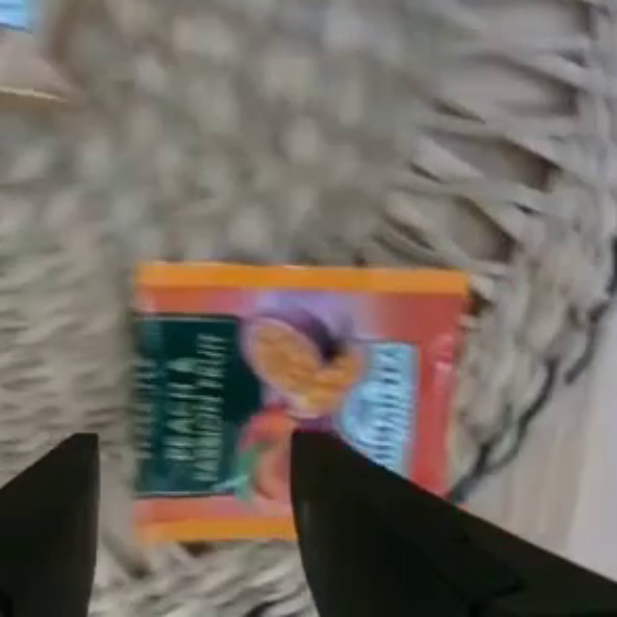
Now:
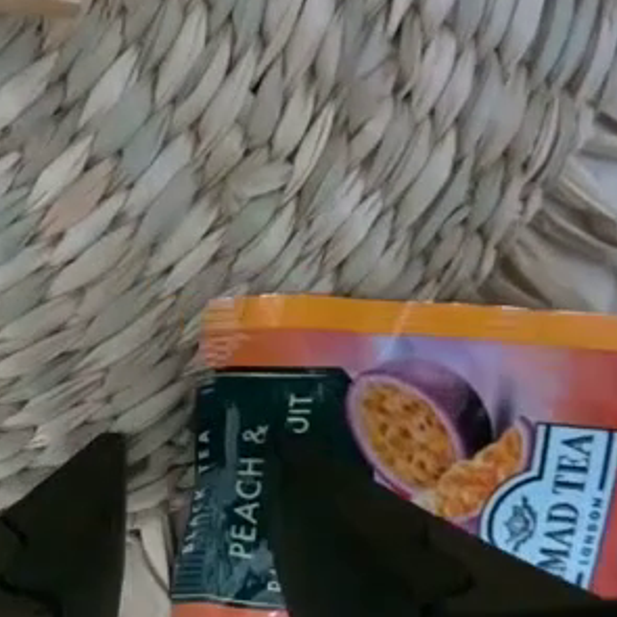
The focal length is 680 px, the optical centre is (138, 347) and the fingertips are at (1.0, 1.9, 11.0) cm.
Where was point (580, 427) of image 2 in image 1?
[392, 343]
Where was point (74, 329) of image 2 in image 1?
[75, 309]
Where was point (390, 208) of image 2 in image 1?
[275, 222]
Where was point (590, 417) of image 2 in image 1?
[398, 336]
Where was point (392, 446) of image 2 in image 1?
[275, 365]
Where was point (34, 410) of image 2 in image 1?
[48, 367]
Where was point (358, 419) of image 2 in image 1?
[252, 348]
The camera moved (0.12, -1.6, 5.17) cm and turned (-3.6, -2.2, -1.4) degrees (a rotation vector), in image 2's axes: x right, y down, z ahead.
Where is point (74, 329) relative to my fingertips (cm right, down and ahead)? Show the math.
Match in image 1: (75, 309)
Lens distortion: small
Corrected for the turn = (75, 309) rotated by (3.6, 2.2, 1.4) degrees = (102, 265)
Shift in y = 265 − 329 = -64 px
Pixels from centre = 265 − 347 = -82 px
Depth = (focal length × move down − pixels from centre × move ahead) ÷ shift = (680 × (-1.6) − (-82) × 5.17) ÷ (-64) = (-1088 − (-423.94)) ÷ (-64) = -664.06 ÷ (-64) = 10.4 cm
Right of the camera = (x − centre x) × depth ÷ focal length = (74 − 138) × 10.4 ÷ 680 = -1.0 cm
Down from the camera = (y − centre y) × depth ÷ focal length = (329 − 347) × 10.4 ÷ 680 = -0.3 cm
From the fingertips = (right, down, depth) − fingertips = (-1.0, -0.3, 10.4) − (1.0, 1.9, 11.0) = (-2.0, -2.2, -0.6) cm
Between the fingers? no
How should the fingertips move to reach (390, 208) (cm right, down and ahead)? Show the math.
Match in image 1: (275, 222)
Lens distortion: small
Corrected for the turn = (275, 222) rotated by (3.6, 2.2, 1.4) degrees = (308, 180)
Shift in x = 308 − 390 = -82 px
Pixels from centre = 308 − 138 = 170 px
Depth = (focal length × move right − pixels from centre × move ahead) ÷ shift = (680 × 0.12 − 170 × 5.17) ÷ (-82) = (81.6 − 878.9) ÷ (-82) = -797.3 ÷ (-82) = 9.7 cm
Right of the camera = (x − centre x) × depth ÷ focal length = (390 − 138) × 9.7 ÷ 680 = 3.6 cm
Down from the camera = (y − centre y) × depth ÷ focal length = (208 − 347) × 9.7 ÷ 680 = -2.0 cm
From the fingertips = (right, down, depth) − fingertips = (3.6, -2.0, 9.7) − (1.0, 1.9, 11.0) = (2.6, -3.9, -1.3) cm
Between the fingers? no
